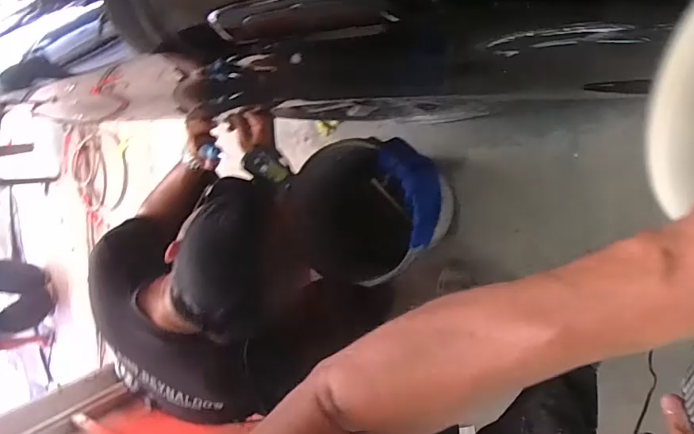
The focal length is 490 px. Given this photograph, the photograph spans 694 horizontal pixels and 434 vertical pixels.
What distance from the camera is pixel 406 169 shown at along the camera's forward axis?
0.943 m

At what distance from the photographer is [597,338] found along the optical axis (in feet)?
0.626

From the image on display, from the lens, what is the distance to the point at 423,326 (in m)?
0.260

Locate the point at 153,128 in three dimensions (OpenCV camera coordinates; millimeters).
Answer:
(-841, -375, 1957)

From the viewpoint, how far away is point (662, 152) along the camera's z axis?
0.259m

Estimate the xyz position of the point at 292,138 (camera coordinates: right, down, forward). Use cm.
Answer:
(-16.6, -22.8, 142.9)

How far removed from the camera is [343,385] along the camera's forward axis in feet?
0.884

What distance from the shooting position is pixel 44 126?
7.655 ft

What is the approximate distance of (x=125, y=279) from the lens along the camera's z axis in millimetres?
772

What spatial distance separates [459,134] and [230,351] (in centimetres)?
80.8

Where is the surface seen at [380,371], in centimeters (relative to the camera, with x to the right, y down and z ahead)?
(1.6, 8.4, 26.0)

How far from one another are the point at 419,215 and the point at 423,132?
0.372 meters

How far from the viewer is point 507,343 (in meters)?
0.218

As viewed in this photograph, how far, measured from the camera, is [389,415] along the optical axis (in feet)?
0.825

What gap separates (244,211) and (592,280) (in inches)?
23.71

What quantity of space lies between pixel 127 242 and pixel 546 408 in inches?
30.31
